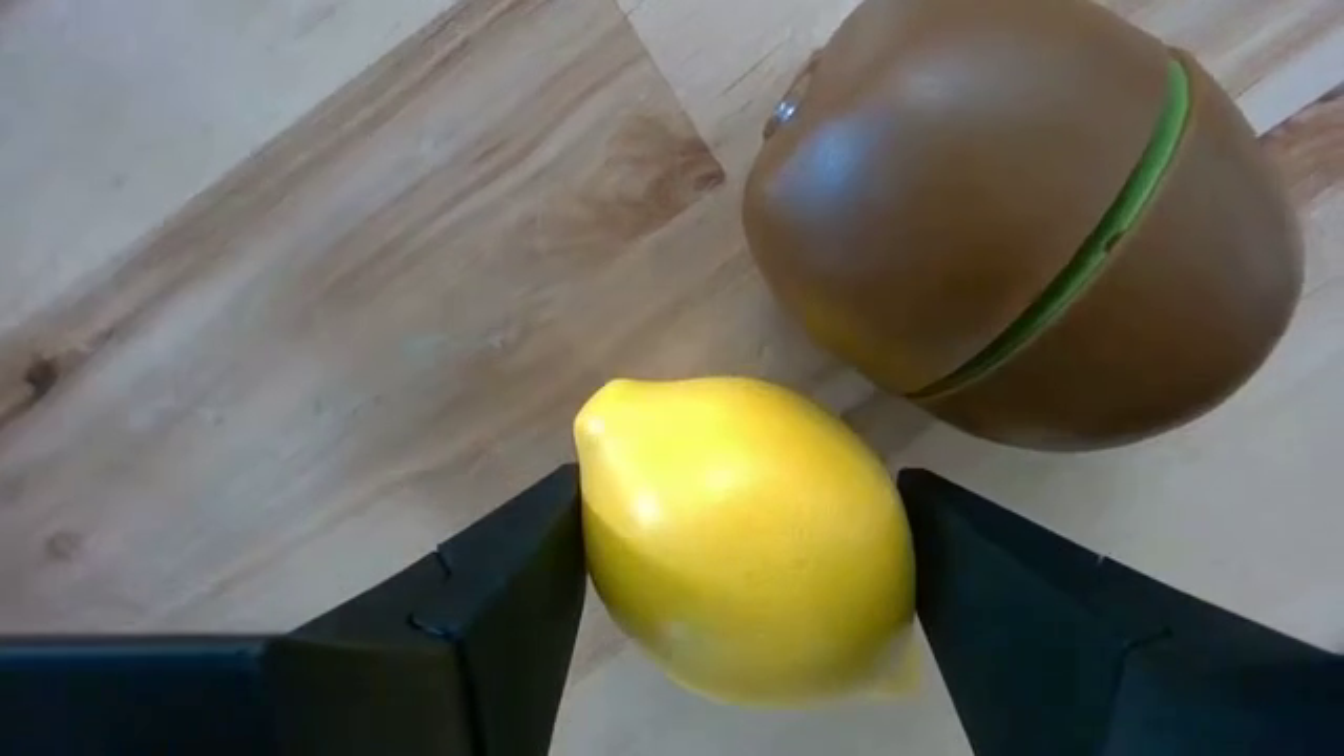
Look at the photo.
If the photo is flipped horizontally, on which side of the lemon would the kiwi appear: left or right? left
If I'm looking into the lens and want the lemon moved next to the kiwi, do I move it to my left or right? left
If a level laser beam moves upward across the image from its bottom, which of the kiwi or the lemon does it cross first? the lemon
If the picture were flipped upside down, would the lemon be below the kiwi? no
